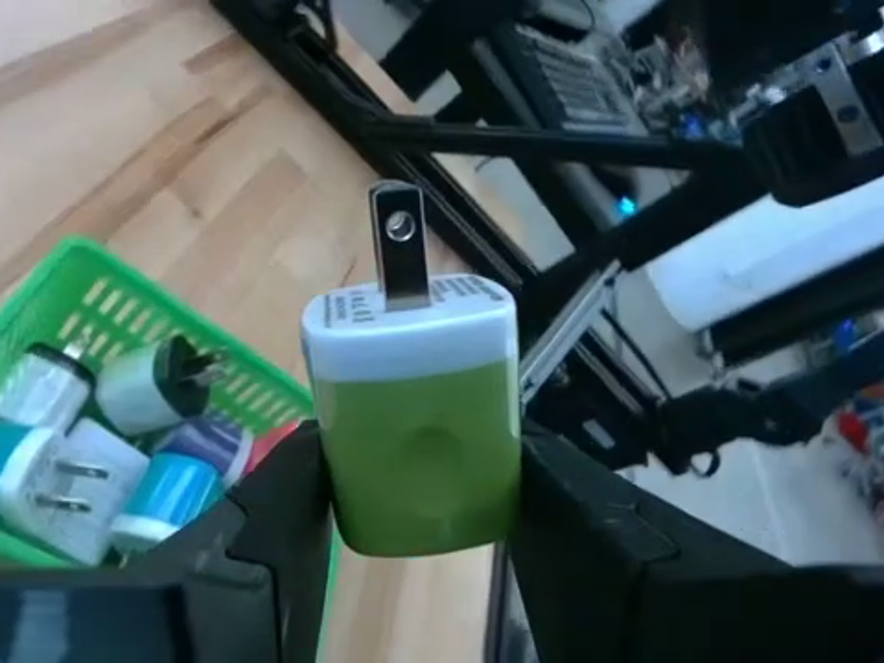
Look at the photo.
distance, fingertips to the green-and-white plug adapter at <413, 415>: 1.3 in
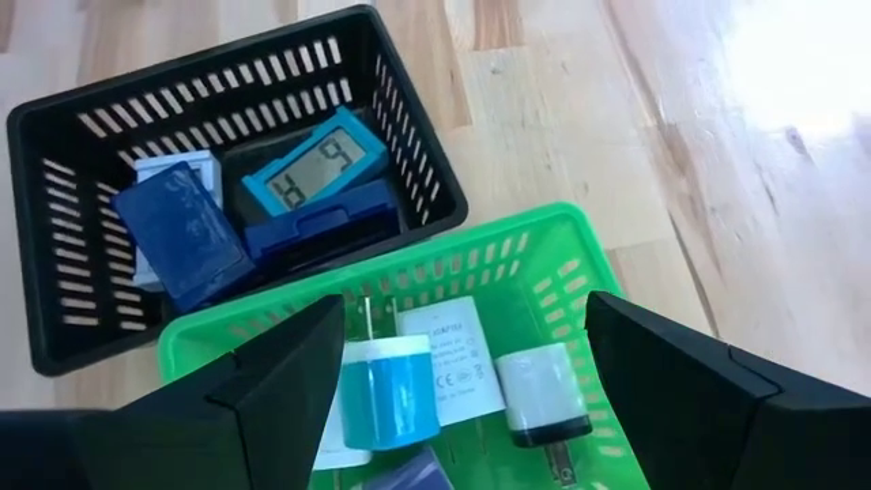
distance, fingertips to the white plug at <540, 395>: 2.8 in
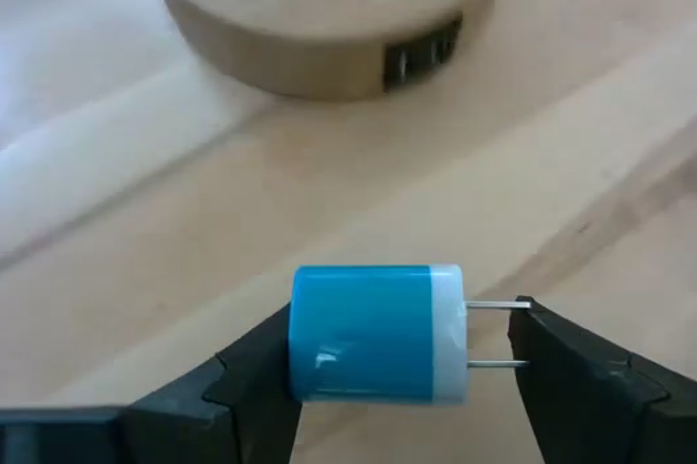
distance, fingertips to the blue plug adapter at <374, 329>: 1.2 in
